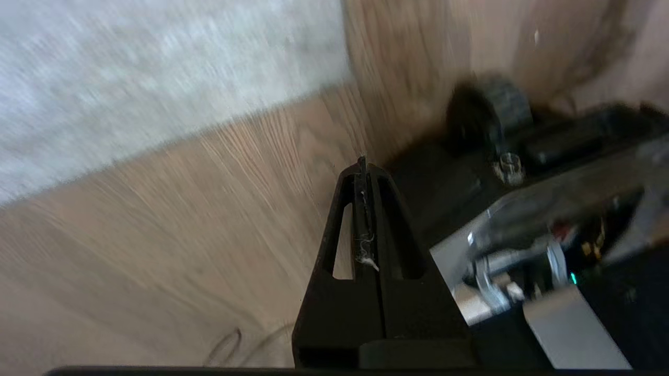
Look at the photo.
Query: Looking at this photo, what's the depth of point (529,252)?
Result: Depth: 57.1 centimetres.
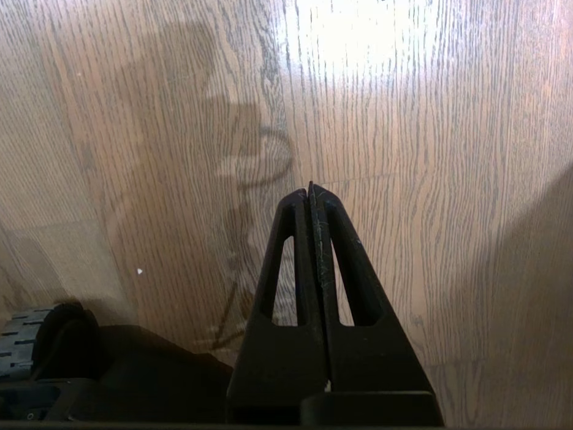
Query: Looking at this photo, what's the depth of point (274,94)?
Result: Depth: 43.7 centimetres.
